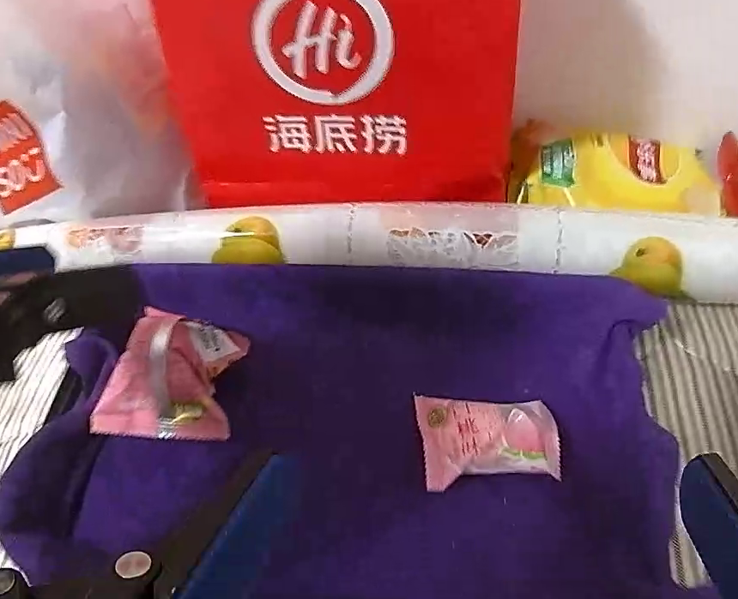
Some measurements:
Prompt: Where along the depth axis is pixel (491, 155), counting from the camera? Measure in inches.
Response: Pixel (491, 155) sits about 12.6in away.

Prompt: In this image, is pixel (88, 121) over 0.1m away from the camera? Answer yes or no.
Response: yes

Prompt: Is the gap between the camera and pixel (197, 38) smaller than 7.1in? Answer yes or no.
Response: no

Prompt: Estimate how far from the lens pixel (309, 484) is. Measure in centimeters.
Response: I'd estimate 25.8cm.

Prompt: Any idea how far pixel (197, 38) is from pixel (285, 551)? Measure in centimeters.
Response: 29.4cm or so.

